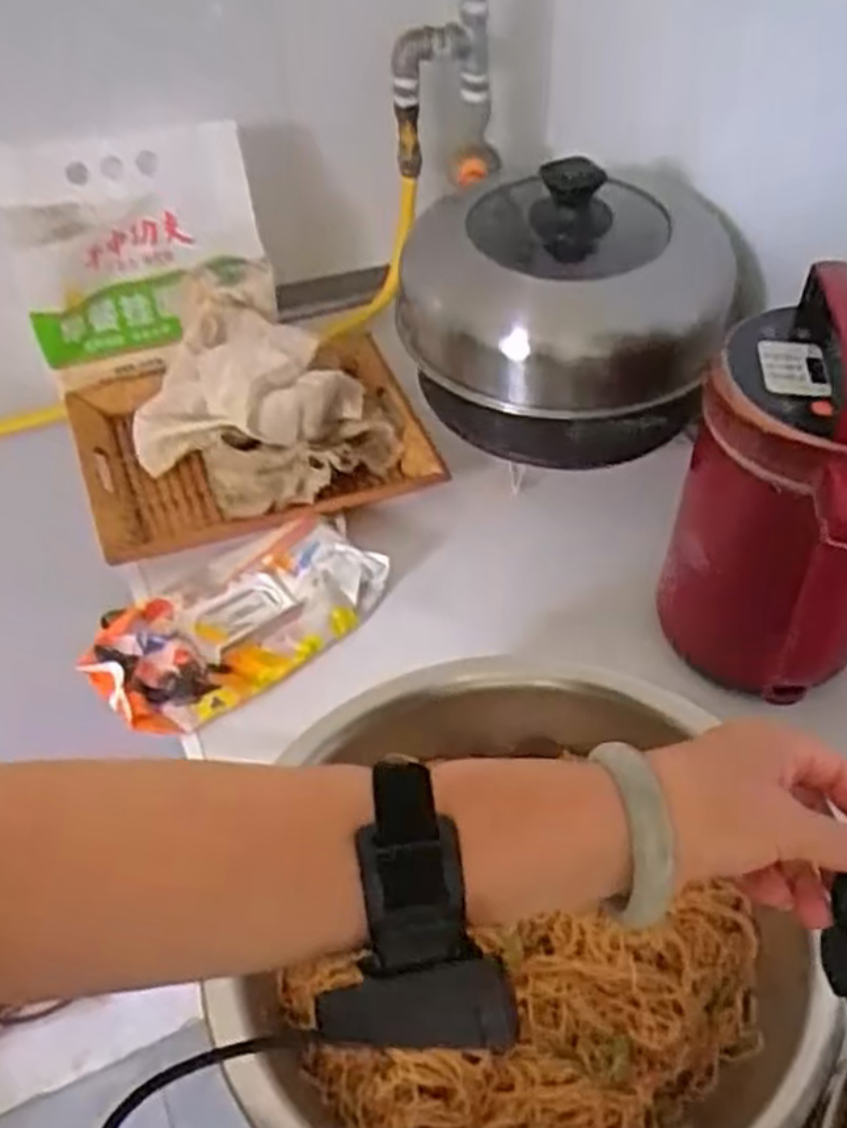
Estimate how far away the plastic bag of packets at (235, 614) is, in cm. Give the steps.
Edge pixels: (99, 699), (384, 555)
True size ~ 27.8 cm
Size in pixels = sqrt((384 - 99)**2 + (699 - 555)**2) = 319 px
Focal length ~ 980 px
Distance = focal length * true size / size in pixels = 980 * 27.8 / 319 = 85.4 cm
